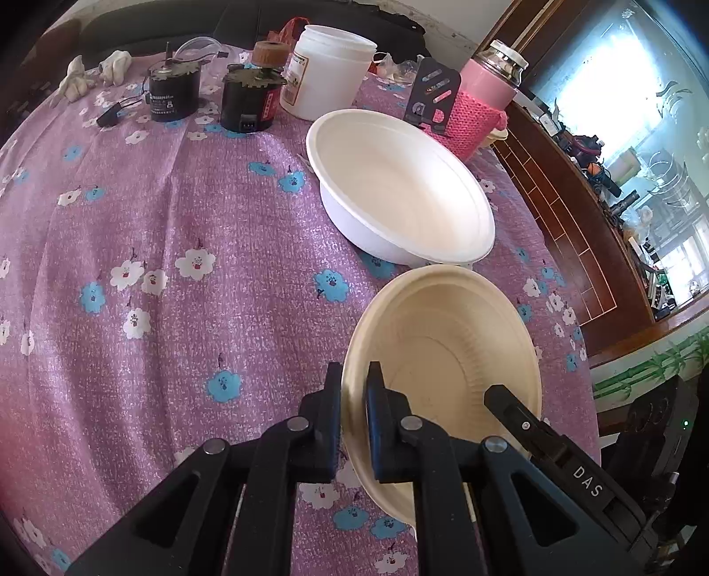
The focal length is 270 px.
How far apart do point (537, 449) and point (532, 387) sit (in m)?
0.049

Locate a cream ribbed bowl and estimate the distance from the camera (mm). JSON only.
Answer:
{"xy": [443, 346], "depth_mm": 179}

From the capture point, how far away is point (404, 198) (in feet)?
0.731

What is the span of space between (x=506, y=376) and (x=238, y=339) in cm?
17.5

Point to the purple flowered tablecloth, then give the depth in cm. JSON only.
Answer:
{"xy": [177, 222], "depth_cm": 15.0}

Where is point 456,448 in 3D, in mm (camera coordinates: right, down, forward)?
(32, 47, 72)

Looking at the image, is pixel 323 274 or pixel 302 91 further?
pixel 302 91

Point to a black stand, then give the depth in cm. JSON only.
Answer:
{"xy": [432, 95], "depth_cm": 21.1}

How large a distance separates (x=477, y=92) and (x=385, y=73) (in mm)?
900

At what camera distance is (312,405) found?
0.091 meters

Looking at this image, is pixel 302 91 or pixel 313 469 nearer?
pixel 313 469

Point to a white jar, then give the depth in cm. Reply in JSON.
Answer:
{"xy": [328, 75], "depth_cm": 20.3}

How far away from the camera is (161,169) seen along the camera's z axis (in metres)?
0.160

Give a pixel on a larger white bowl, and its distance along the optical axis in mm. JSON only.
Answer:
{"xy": [399, 186], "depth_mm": 223}

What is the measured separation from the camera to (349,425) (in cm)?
9.7

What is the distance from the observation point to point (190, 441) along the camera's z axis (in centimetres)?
10.7

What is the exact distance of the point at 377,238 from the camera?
0.482 feet

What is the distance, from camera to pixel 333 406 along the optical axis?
0.087 metres

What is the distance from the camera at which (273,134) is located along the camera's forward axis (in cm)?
21.9

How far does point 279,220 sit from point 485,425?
0.667ft

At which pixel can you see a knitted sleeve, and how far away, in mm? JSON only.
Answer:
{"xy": [483, 107], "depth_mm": 217}

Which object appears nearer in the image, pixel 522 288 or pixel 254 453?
pixel 254 453

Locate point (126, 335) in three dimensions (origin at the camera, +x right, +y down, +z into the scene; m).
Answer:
(-0.128, 0.021, 0.113)
